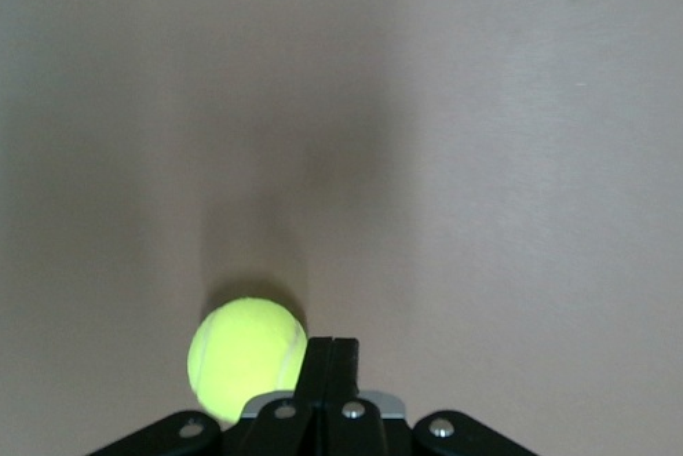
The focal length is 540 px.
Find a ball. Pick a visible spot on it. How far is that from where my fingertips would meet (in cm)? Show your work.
Where the fingertips would meet: pixel (331, 369), depth ≈ 16.4 cm
Ball: pixel (247, 357), depth ≈ 24.2 cm
Ahead = object depth - fingertip depth = 24.2 - 16.4 = 7.8 cm
Right of the fingertips ≈ -4.3 cm
Down from the fingertips ≈ 2.4 cm
Straight-line distance = √(ahead² + right² + down²) = √(7.8² + (-4.3)² + 2.4²) = 9.2 cm
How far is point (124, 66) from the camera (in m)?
0.274
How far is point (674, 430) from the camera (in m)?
0.278
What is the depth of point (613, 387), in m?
0.277
